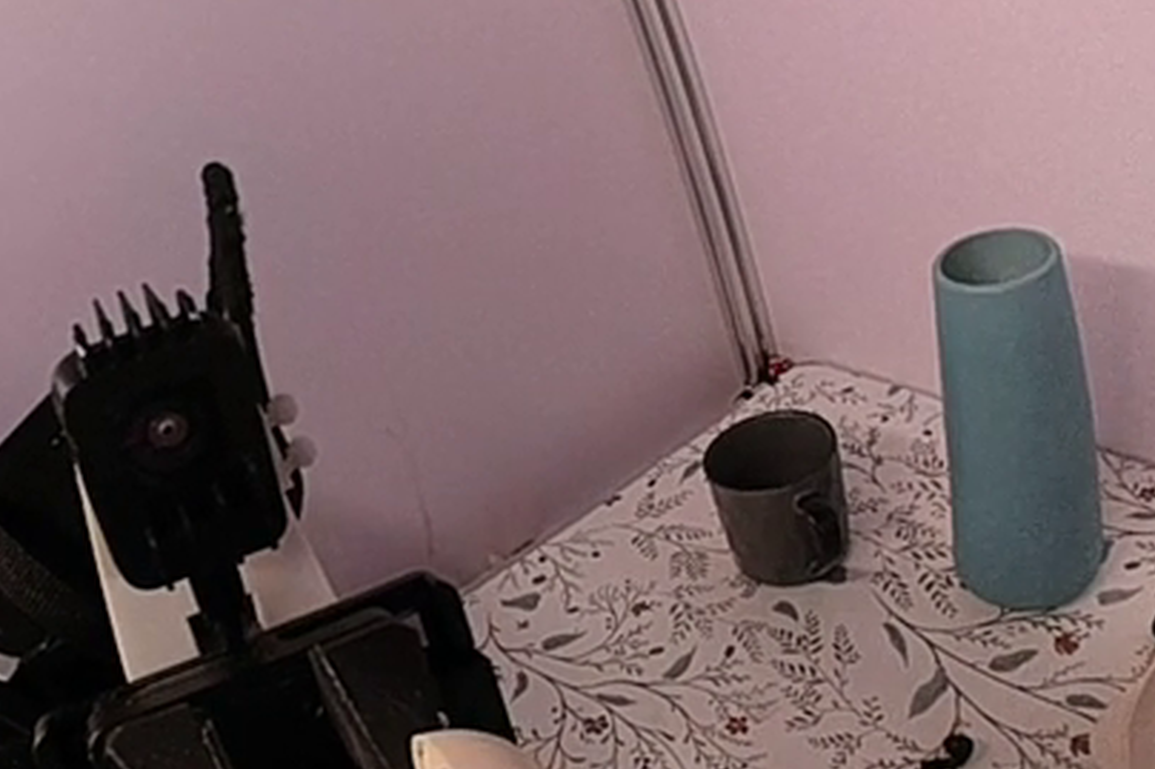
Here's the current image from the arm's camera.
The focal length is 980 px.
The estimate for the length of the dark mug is 11.7 centimetres.
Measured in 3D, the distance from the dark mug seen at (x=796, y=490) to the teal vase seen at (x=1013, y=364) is 16.6 centimetres.
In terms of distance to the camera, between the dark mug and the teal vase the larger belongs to the dark mug.
